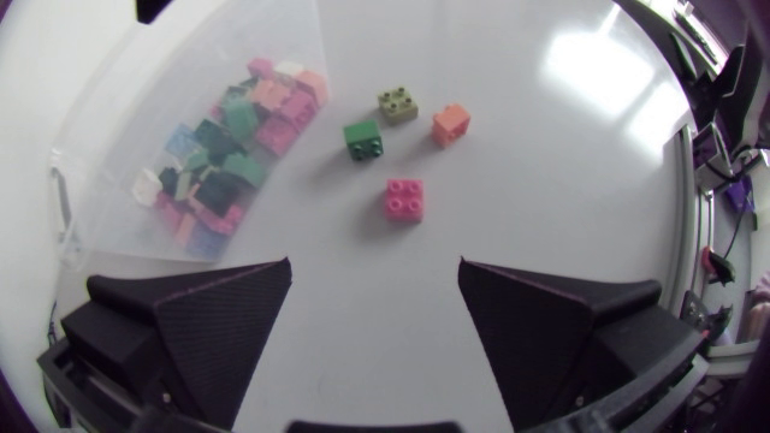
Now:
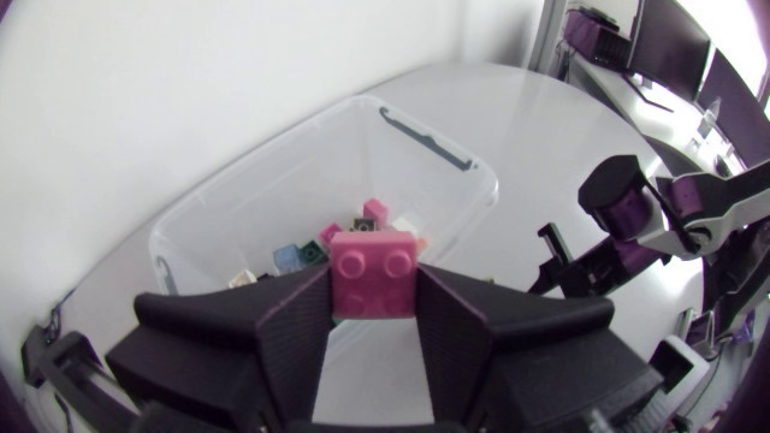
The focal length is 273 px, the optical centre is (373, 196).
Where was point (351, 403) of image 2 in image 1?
hidden
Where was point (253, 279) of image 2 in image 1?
[154, 179]
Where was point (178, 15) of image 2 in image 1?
out of view
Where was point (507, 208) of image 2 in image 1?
[414, 31]
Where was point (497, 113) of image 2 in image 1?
out of view
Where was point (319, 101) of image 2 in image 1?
[213, 16]
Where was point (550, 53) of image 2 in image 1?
out of view
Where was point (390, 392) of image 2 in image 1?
[309, 256]
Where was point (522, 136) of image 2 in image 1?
out of view
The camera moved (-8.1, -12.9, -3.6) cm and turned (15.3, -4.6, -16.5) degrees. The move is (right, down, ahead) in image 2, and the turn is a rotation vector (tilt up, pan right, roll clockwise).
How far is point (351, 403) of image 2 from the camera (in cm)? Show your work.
Match in image 1: hidden, so can't triangulate
Estimated depth: about 25.0 cm
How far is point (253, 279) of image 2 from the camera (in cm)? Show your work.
Match in image 1: (154, 179)
Lens distortion: too large to triangulate
Estimated depth: about 29.8 cm
